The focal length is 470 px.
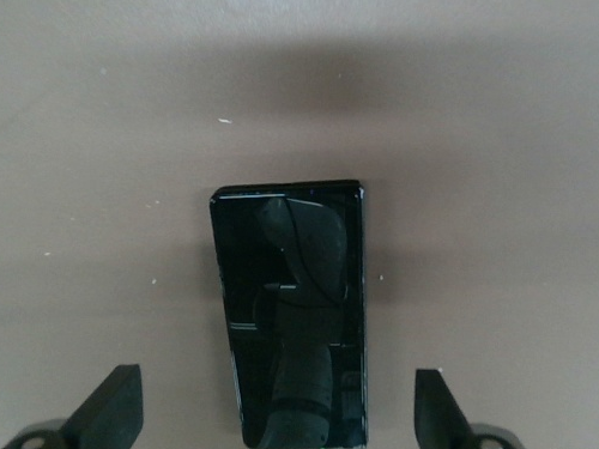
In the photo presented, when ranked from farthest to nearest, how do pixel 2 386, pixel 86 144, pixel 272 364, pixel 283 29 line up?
pixel 2 386 > pixel 272 364 > pixel 86 144 > pixel 283 29

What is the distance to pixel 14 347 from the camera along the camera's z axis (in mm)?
262

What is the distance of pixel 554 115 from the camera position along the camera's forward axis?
20.3 cm

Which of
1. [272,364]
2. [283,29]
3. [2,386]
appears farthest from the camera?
[2,386]

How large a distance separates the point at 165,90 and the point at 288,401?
17.0cm

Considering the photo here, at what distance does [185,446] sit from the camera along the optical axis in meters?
0.286

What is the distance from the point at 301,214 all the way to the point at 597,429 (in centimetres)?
22.6

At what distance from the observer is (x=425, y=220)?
0.226m

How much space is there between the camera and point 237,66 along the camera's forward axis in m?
0.200

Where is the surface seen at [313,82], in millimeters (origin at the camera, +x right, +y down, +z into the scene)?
(6, -63, 202)

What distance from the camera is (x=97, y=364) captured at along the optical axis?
265 mm

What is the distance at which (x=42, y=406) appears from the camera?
0.910 feet

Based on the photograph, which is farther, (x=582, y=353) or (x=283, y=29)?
(x=582, y=353)

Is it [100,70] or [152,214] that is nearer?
[100,70]

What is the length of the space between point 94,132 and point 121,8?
5.6 cm

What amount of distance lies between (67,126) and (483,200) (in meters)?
0.198

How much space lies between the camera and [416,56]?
19.6 cm

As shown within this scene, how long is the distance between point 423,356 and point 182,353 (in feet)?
0.438

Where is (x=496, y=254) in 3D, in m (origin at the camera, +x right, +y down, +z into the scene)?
(0.100, 0.015, 0.232)

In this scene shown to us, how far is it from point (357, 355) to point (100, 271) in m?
0.139

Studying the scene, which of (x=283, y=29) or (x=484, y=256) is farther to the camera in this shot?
(x=484, y=256)

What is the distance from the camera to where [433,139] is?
0.210 m

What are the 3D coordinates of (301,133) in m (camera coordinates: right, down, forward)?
(0.001, -0.042, 0.211)
